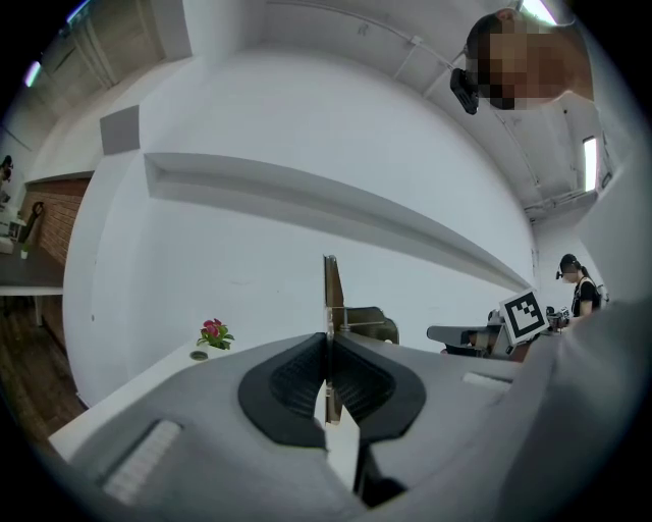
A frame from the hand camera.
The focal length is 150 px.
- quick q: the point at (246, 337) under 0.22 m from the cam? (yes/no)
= No
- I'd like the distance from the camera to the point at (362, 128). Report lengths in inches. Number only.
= 25
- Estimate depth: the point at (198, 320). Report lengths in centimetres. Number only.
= 49
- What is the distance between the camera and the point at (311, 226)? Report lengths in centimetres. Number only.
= 67
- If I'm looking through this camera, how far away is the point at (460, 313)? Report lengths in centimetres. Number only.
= 87
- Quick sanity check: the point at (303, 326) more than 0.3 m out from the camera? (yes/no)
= Yes
